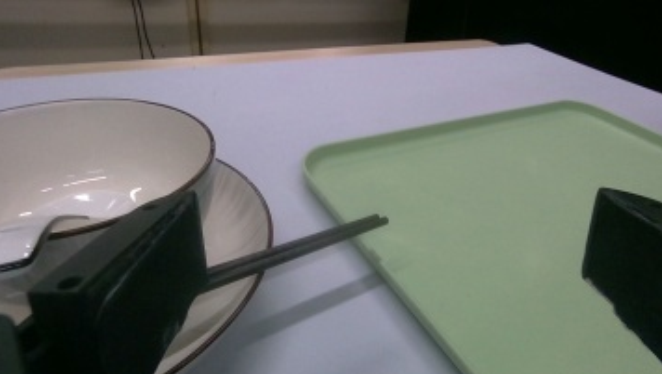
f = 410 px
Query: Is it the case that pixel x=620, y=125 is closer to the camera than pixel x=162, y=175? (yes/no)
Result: no
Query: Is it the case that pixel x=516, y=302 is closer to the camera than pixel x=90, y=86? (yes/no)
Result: yes
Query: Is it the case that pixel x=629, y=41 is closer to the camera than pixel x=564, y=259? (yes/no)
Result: no
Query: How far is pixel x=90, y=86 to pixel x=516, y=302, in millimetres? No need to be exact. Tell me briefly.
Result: Somewhere around 414 millimetres.
